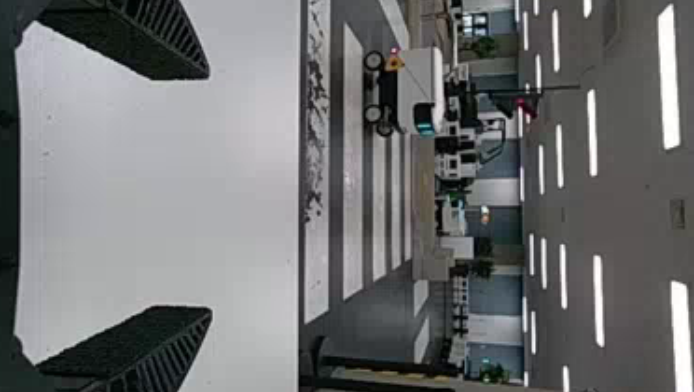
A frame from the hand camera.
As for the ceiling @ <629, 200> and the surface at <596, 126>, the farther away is the surface at <596, 126>.
